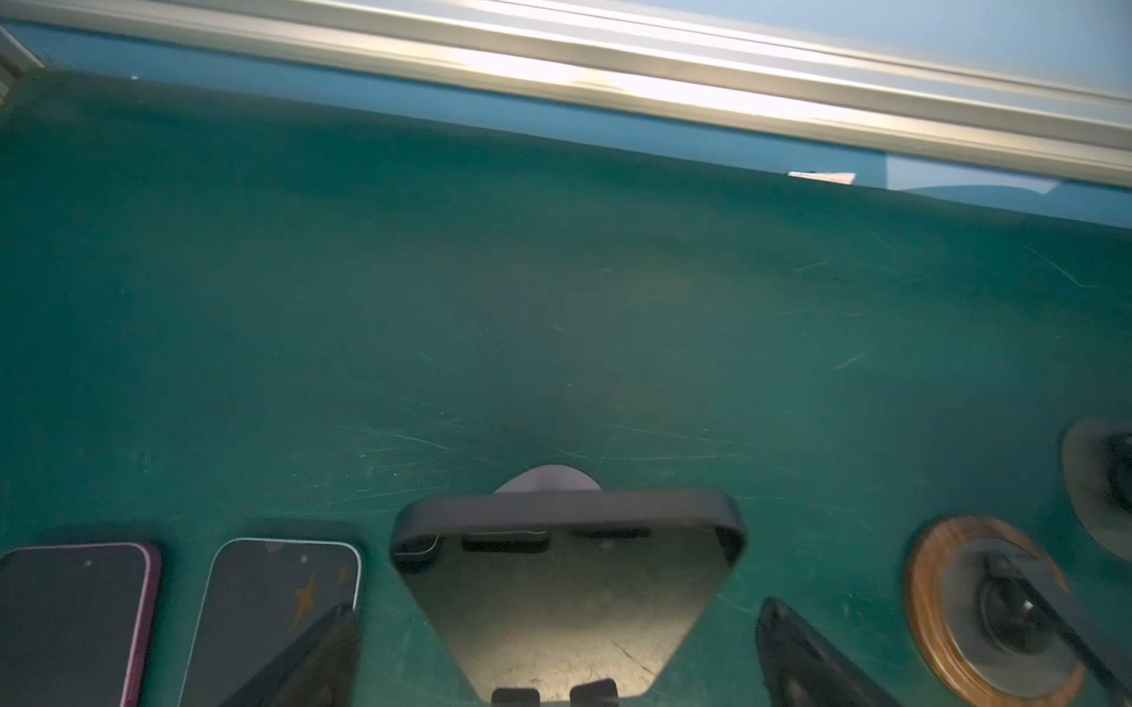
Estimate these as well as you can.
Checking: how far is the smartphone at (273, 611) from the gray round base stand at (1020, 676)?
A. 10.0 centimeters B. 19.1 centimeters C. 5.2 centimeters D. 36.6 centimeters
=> D
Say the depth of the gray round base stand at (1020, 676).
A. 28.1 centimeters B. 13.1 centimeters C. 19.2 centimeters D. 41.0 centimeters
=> C
